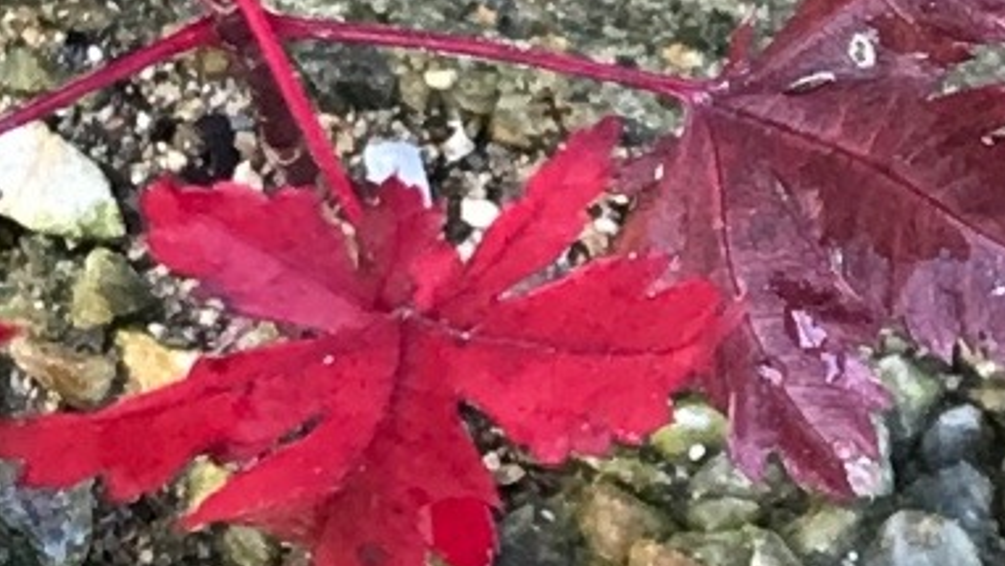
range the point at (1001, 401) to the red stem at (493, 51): 6.5 centimeters
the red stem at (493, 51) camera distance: 21.8 centimeters
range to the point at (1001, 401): 26.1 centimeters
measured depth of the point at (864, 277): 21.0 centimeters
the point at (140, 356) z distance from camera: 26.3 centimeters
